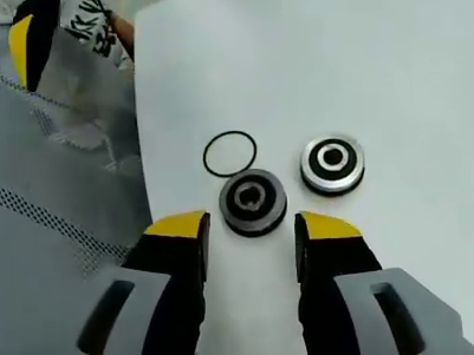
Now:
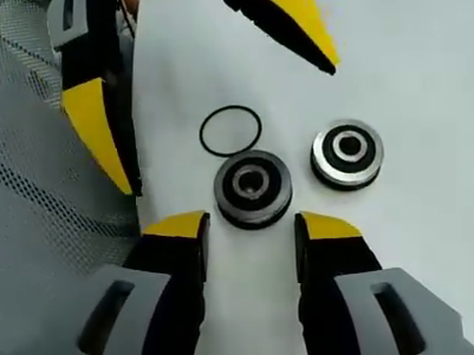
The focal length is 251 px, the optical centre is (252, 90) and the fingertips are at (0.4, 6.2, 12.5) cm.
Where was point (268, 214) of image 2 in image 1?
[267, 222]
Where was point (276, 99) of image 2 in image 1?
[264, 119]
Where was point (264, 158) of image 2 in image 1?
[260, 175]
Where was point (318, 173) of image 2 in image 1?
[308, 184]
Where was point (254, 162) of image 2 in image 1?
[252, 179]
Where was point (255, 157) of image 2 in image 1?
[253, 175]
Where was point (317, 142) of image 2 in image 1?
[304, 156]
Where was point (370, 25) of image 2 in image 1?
[349, 38]
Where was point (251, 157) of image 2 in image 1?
[249, 175]
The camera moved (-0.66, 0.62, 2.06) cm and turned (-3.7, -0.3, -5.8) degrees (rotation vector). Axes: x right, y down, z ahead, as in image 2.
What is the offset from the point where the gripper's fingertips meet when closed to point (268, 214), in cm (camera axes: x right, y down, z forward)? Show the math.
In image 1: (267, 222)
Lens distortion: too large to triangulate
Depth ≈ 11.5 cm
Right of the camera ≈ 0.8 cm
Down from the camera ≈ 6.3 cm
Offset = (right, down, depth) − fingertips = (0.8, 6.3, 11.5) − (0.4, 6.2, 12.5) = (0.4, 0.1, -1.0) cm
Between the fingers? yes
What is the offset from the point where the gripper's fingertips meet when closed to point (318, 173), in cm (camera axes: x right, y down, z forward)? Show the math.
In image 1: (308, 184)
Lens distortion: small
Corrected for the turn = (308, 184) rotated by (3.7, 0.3, 5.8) degrees = (299, 171)
Shift in x = 299 − 318 = -19 px
Pixels from centre = 299 − 252 = 47 px
Depth = (focal length × move right − pixels from centre × move ahead) ÷ shift = (251 × (-0.66) − 47 × 2.06) ÷ (-19) = (-165.66 − 96.82) ÷ (-19) = -262.48 ÷ (-19) = 13.8 cm
Right of the camera ≈ 3.9 cm
Down from the camera ≈ 4.9 cm
Offset = (right, down, depth) − fingertips = (3.9, 4.9, 13.8) − (0.4, 6.2, 12.5) = (3.5, -1.3, 1.3) cm
Between the fingers? maybe
